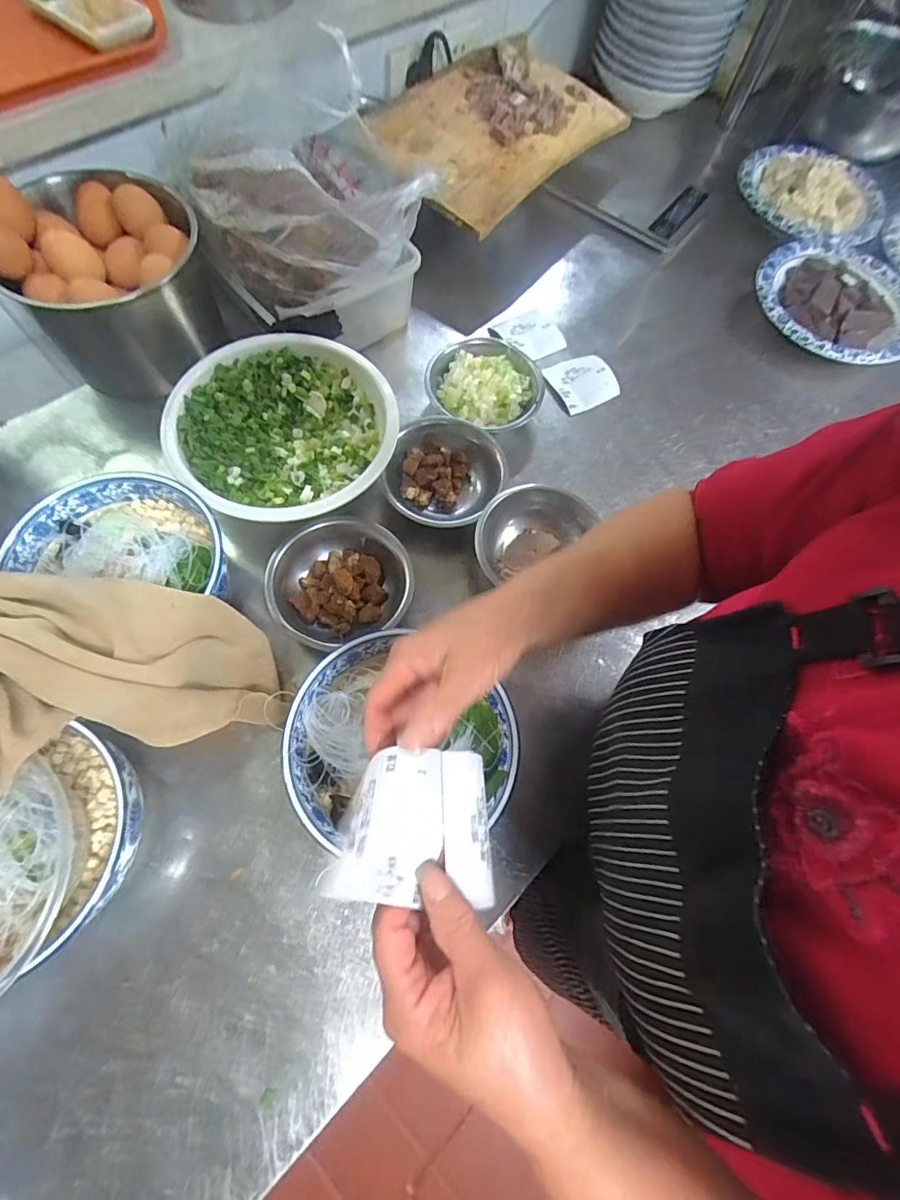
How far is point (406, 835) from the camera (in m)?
0.251
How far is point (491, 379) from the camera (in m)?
0.550
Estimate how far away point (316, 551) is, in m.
0.444
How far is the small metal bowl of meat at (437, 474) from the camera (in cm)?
52.5
